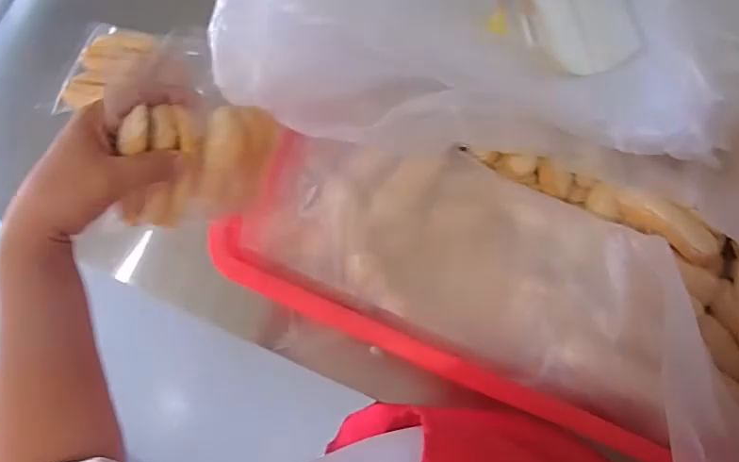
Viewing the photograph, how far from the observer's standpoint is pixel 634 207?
447mm

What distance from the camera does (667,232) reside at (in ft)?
1.401

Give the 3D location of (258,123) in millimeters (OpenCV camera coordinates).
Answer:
(-65, -65, 337)

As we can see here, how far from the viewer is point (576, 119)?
464 mm

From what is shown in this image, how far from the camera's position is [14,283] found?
0.987 ft

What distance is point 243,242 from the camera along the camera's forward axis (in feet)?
1.558

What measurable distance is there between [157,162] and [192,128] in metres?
0.031

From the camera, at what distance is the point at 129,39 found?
557 mm

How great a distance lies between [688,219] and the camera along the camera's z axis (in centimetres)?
42.3

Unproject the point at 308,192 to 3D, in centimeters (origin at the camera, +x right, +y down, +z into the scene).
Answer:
(-5.0, -3.2, 47.2)

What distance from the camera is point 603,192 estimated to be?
46.5 cm

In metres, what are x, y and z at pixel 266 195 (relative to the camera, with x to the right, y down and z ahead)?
(-0.085, -0.030, 0.475)

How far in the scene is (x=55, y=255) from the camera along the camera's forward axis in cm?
31.3
